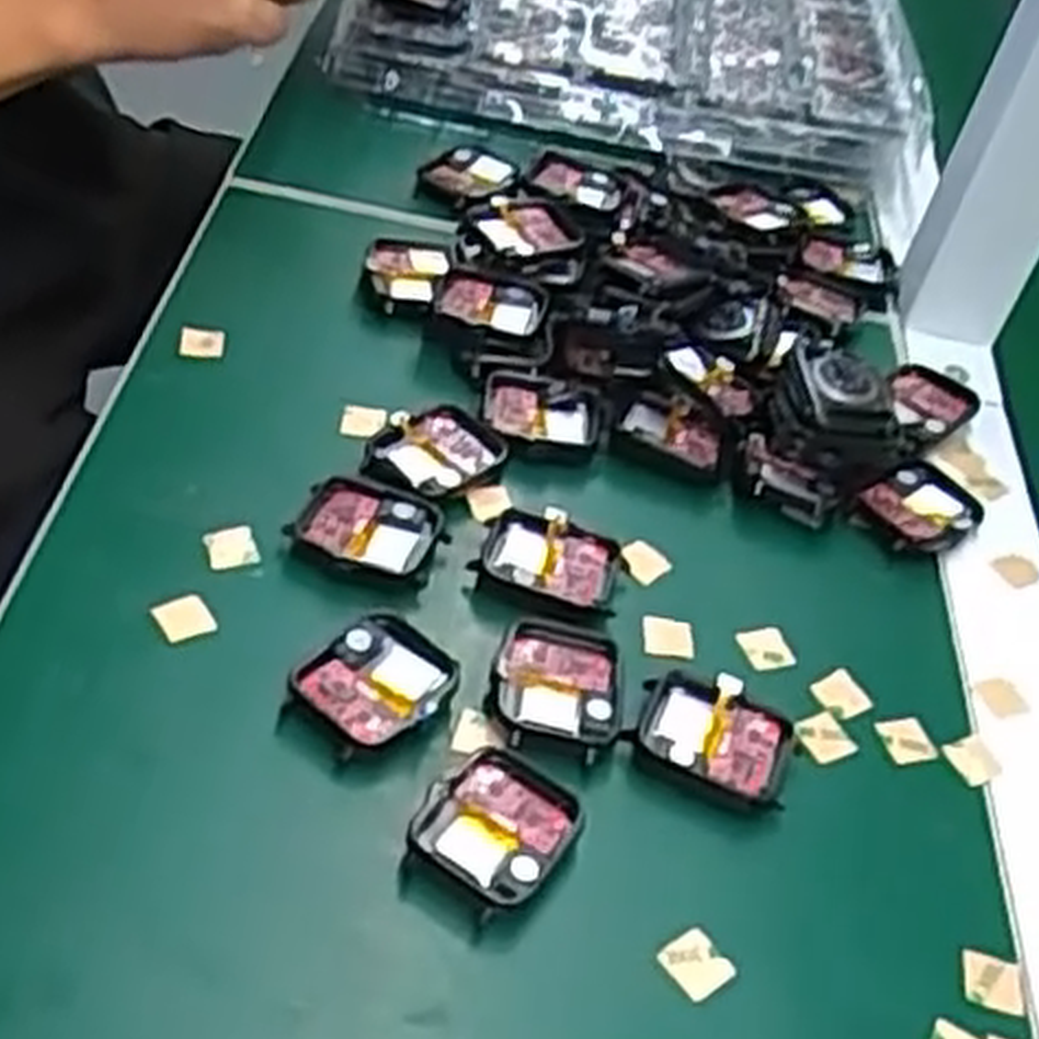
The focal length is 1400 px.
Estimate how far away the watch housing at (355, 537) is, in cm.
45.6
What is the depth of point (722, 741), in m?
0.407
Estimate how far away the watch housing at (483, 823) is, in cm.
37.9
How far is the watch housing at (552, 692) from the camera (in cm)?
41.6
